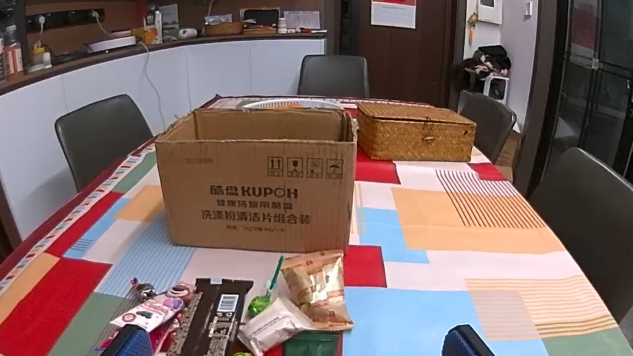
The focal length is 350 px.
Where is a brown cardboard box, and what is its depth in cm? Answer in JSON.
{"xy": [256, 180], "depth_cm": 39.6}
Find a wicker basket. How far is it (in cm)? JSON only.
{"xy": [393, 130], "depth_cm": 70.3}
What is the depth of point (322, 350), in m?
0.307
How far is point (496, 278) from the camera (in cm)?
39.5
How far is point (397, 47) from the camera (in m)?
2.328
